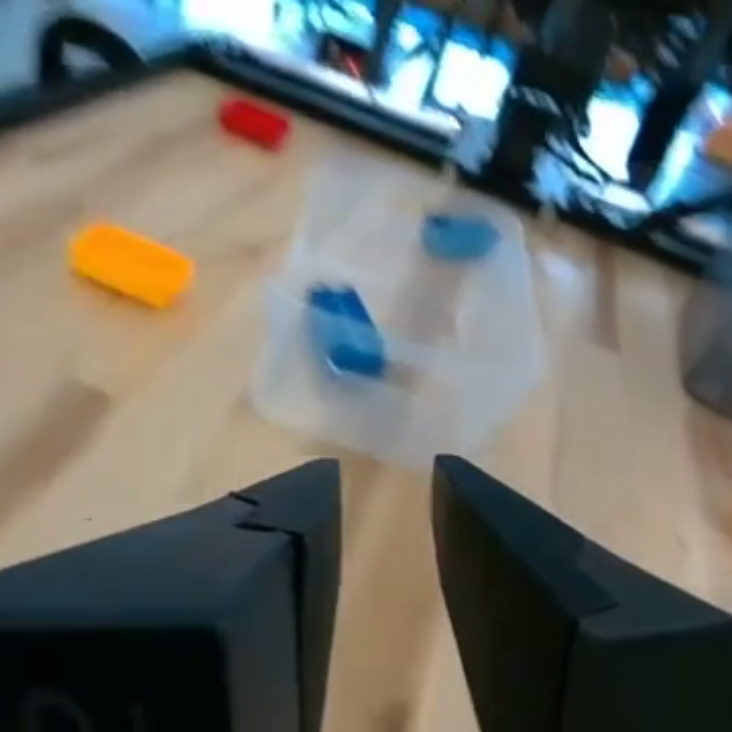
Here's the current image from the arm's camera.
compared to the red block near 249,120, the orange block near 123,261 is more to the left in this shot.
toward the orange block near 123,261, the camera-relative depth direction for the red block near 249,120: closer
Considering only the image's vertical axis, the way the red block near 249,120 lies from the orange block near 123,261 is up.
